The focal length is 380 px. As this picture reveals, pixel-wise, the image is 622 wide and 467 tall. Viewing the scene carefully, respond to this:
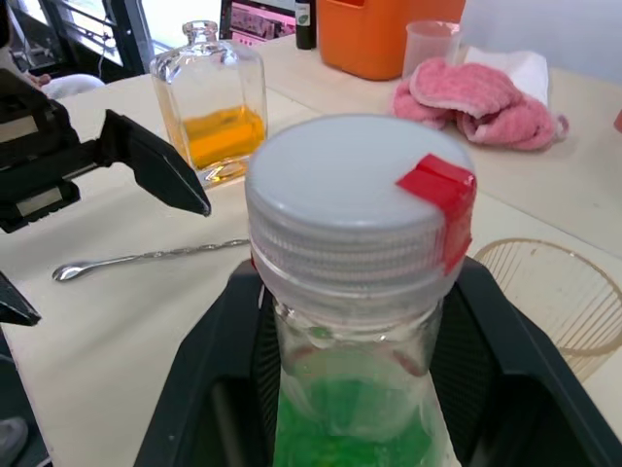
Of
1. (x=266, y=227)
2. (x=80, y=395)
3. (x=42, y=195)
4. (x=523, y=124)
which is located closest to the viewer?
(x=266, y=227)

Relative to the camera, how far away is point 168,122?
34.4cm

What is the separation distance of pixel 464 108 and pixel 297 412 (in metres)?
0.417

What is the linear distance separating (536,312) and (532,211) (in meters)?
0.182

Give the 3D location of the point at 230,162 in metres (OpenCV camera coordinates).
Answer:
(-0.083, -0.065, 0.380)

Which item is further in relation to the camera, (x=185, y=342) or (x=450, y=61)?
(x=450, y=61)

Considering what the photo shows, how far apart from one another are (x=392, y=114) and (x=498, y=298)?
1.516 feet

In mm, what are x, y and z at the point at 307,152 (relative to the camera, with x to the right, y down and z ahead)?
(-1, -13, 66)

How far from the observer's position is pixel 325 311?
0.060 m

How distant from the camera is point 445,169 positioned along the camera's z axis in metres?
0.060

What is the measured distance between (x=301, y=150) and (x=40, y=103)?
0.151m

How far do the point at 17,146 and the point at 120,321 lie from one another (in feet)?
0.484

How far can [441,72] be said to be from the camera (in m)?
0.451

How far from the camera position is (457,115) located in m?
0.462

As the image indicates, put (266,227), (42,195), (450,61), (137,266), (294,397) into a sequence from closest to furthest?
1. (266,227)
2. (294,397)
3. (42,195)
4. (137,266)
5. (450,61)

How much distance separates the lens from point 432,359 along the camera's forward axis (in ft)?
0.250

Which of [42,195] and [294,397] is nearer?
[294,397]

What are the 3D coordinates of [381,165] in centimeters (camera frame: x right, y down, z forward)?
(1.1, -1.0, 6.2)

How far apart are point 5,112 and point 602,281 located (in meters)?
0.274

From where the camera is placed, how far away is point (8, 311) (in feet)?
0.404

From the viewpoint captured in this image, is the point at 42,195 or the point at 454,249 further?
the point at 42,195

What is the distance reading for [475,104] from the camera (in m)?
0.419

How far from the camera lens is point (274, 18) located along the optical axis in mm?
947
